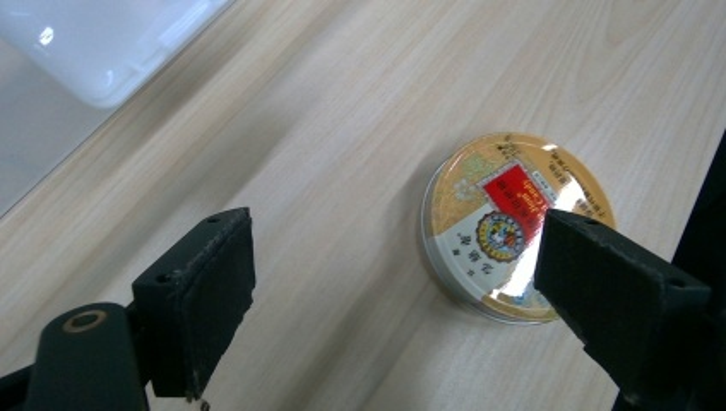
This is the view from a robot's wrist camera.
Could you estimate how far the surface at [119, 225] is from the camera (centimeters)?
14.1 cm
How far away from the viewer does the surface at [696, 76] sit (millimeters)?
194 mm
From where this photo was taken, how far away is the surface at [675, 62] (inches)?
7.7 in
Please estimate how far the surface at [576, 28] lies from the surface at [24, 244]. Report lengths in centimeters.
26.6 cm
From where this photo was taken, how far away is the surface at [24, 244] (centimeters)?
13.5 cm
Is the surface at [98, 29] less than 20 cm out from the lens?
Yes
